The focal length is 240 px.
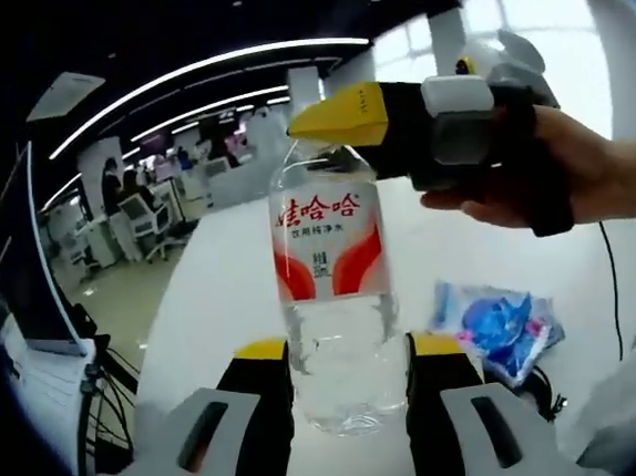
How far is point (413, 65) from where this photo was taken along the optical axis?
8.852ft

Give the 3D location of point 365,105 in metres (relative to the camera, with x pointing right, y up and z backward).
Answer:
(0.020, 0.058, -0.090)

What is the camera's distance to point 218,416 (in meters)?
0.051

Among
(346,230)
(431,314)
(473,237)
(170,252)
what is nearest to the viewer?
(346,230)

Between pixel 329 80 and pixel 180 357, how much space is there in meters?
6.992

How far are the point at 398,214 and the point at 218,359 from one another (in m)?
0.571

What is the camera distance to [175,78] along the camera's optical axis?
309.6 cm

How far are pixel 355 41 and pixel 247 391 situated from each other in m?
4.963

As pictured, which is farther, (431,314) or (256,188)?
(256,188)

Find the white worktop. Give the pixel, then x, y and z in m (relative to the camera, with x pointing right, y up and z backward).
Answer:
(216, 283), at (-0.236, -0.105, -0.502)

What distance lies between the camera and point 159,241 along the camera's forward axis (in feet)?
8.724

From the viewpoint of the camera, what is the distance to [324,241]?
0.302 ft

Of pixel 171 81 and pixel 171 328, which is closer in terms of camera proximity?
pixel 171 328

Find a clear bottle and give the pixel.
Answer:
[334,296]

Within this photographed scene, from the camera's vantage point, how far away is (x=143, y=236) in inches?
92.30

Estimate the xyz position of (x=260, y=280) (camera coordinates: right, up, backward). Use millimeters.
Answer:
(-122, -90, -485)

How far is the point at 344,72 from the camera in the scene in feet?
15.573

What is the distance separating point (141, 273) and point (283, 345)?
126.72 inches

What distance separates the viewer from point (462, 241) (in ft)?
1.507

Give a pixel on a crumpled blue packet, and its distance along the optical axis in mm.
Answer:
(500,323), 232 mm
